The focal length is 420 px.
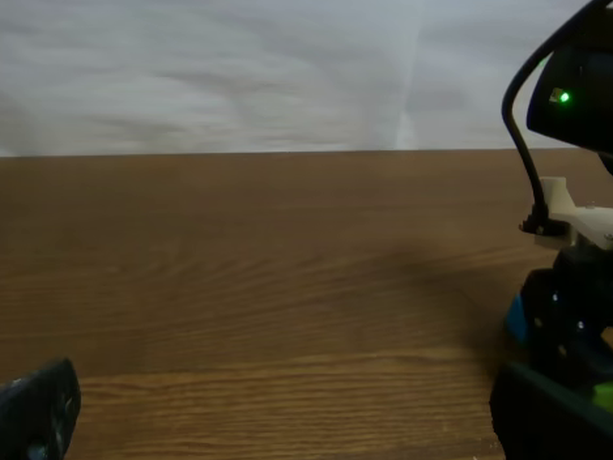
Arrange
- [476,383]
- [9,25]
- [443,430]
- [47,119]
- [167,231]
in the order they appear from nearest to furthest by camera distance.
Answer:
1. [443,430]
2. [476,383]
3. [167,231]
4. [9,25]
5. [47,119]

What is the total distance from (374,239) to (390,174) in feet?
0.546

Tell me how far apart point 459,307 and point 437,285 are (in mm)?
31

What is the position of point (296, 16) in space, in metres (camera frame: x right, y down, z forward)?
(-0.014, -0.272, 0.538)

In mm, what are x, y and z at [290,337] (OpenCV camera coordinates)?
(-12, 82, 323)

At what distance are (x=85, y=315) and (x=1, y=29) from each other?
0.388 metres

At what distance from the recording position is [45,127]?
0.548 m

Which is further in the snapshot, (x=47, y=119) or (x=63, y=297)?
(x=47, y=119)

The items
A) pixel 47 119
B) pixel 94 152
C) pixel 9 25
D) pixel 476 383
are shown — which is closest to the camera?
pixel 476 383

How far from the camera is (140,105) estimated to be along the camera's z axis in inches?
22.00

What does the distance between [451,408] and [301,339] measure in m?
0.112

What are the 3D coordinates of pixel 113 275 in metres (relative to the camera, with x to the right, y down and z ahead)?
(-0.173, 0.040, 0.370)

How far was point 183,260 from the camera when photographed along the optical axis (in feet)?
1.290

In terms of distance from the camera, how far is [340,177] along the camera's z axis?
1.862ft

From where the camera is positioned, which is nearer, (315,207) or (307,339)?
(307,339)

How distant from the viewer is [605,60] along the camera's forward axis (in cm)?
20.8

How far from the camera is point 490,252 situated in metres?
0.436

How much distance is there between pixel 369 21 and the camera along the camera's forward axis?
21.91 inches

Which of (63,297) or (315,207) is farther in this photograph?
(315,207)

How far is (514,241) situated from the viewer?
45.8 centimetres

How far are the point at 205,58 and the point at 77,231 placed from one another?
27.8cm

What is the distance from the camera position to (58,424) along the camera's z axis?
0.089 m

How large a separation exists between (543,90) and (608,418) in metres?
0.201
